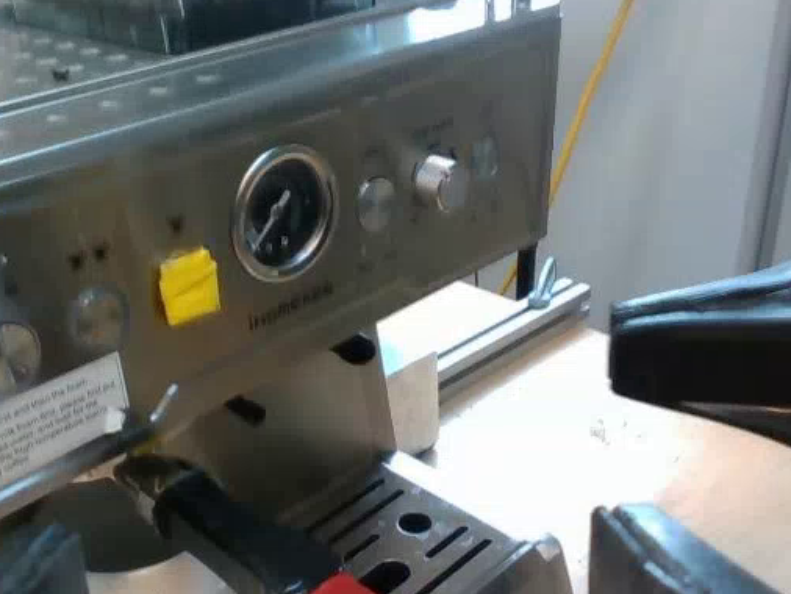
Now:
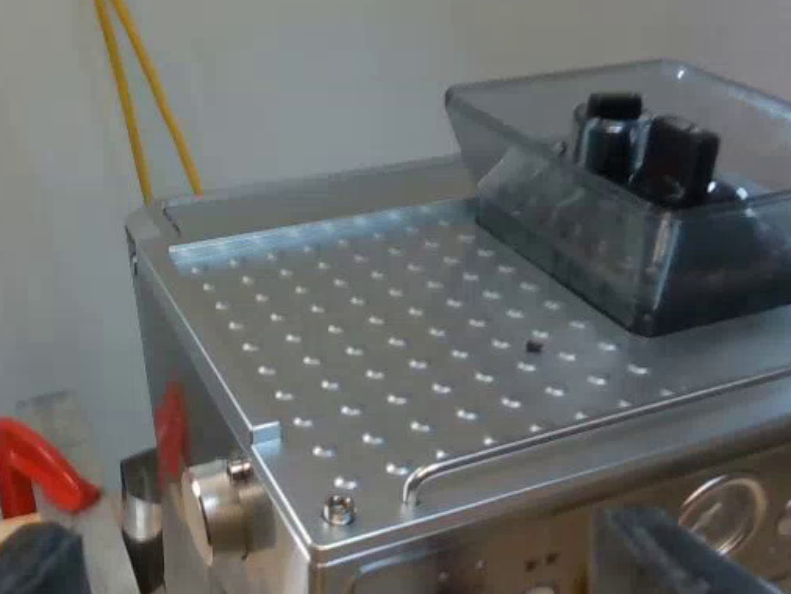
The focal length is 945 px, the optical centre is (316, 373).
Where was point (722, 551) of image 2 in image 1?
[306, 254]
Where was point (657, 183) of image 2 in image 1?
out of view
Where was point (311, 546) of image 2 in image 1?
out of view
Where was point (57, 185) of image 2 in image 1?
out of view
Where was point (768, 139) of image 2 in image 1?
out of view
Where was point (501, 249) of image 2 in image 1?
[37, 31]
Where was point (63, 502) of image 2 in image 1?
out of view
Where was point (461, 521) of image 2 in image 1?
out of view
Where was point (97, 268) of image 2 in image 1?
out of view
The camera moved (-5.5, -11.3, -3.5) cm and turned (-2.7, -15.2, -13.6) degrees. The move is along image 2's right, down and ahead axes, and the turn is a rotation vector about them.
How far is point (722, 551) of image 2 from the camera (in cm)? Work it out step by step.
Same point in image 1: (306, 254)
Lens distortion: small
Corrected for the turn = (306, 254) rotated by (2.7, 15.2, 13.6) degrees = (596, 235)
Parallax in y = 235 − 551 = -316 px
Pixels from centre = 235 − 373 = -138 px
Depth = (focal length × move down − pixels from centre × move ahead) / parallax = (945 × (-11.3) − (-138) × (-3.5)) / (-316) = (-10678.5 − 483) / (-316) = -11161.5 / (-316) = 35.3 cm
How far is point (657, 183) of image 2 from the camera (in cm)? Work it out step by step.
Same point in image 1: out of view, so can't triangulate
Depth by eye ≈ 40.8 cm
